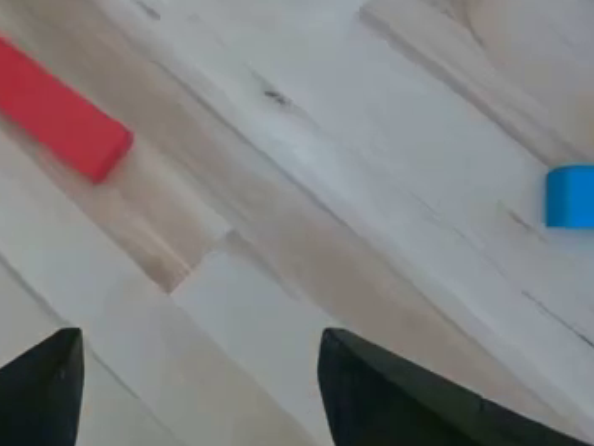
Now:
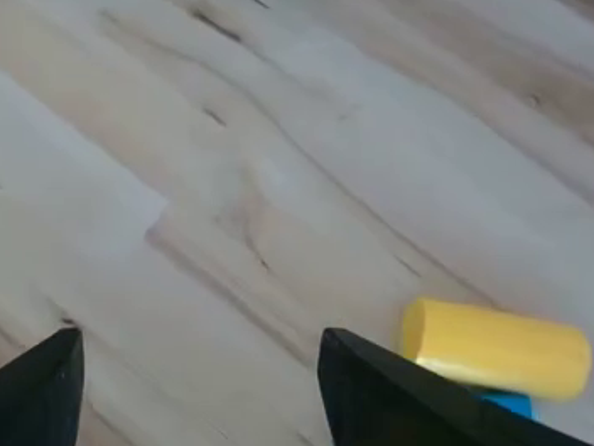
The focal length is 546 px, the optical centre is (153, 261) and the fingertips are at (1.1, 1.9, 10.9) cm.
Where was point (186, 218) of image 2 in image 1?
[401, 0]
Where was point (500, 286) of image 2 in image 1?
out of view
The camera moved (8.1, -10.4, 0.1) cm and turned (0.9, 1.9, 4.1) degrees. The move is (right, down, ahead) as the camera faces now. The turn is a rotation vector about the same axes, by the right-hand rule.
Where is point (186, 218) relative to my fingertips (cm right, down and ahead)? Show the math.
Same point in image 1: (401, 0)
Lens distortion: small
Without the rotation = (401, 0) rotated by (-0.9, -1.9, -4.1) degrees = (359, -2)
Shift in y = -2 - 218 = -220 px
Pixels from centre = -2 - 261 = -263 px
Depth = (focal length * move down - pixels from centre * move ahead) / shift = (546 * (-10.4) - (-263) * 0.1) / (-220) = (-5678.4 - (-26.3)) / (-220) = -5652.1 / (-220) = 25.7 cm
Right of the camera = (x - centre x) * depth / focal length = (186 - 153) * 25.7 / 546 = 1.6 cm
Down from the camera = (y - centre y) * depth / focal length = (218 - 261) * 25.7 / 546 = -2.0 cm
From the fingertips = (right, down, depth) - fingertips = (1.6, -2.0, 25.7) - (1.1, 1.9, 10.9) = (0.5, -3.9, 14.8) cm
Between the fingers? no
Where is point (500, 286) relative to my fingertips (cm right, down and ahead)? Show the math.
Same point in image 1: out of view, so can't triangulate
Estimated depth ≈ 23.1 cm
Right of the camera = (x - centre x) * depth / focal length = (500 - 153) * 23.1 / 546 = 14.7 cm
Down from the camera = (y - centre y) * depth / focal length = (286 - 261) * 23.1 / 546 = 1.1 cm
From the fingertips = (right, down, depth) - fingertips = (14.7, 1.1, 23.1) - (1.1, 1.9, 10.9) = (13.6, -0.8, 12.2) cm
Between the fingers? no
